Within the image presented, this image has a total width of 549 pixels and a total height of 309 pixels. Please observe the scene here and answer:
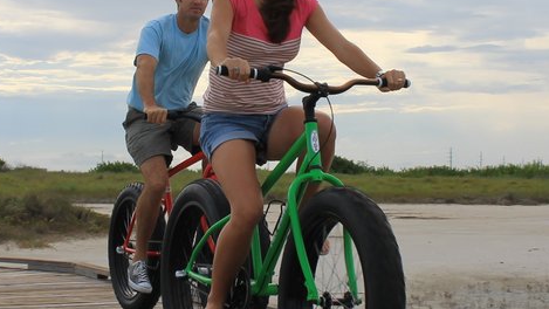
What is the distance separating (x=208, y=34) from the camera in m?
3.95

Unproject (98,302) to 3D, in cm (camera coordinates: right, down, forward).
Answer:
(-122, 103, 721)

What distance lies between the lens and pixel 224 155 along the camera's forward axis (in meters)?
4.20

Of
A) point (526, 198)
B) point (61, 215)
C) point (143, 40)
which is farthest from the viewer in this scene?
point (526, 198)

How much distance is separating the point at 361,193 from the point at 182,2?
8.51ft

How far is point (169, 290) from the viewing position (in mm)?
5068

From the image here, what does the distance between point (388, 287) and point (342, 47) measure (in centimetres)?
123

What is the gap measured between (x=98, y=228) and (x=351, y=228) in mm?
19935

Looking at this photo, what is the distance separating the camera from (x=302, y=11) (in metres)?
4.23

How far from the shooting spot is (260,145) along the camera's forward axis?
4303 mm

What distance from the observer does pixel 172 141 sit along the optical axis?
20.4 feet

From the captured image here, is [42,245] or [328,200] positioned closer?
[328,200]

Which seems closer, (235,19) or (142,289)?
(235,19)

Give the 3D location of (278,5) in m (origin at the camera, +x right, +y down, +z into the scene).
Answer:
(0.01, -0.59, 4.14)

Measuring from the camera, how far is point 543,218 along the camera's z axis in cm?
3178

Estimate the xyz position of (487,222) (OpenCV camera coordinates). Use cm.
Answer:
(600, 193, 2914)

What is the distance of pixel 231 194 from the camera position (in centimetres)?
419

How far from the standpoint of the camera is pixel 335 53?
4.32 meters

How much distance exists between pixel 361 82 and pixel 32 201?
20.6m

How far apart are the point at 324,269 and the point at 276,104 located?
809 millimetres

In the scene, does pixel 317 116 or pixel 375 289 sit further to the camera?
pixel 317 116

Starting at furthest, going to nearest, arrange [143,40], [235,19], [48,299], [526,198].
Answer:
[526,198] > [48,299] > [143,40] > [235,19]

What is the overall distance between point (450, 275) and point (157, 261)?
10807 millimetres
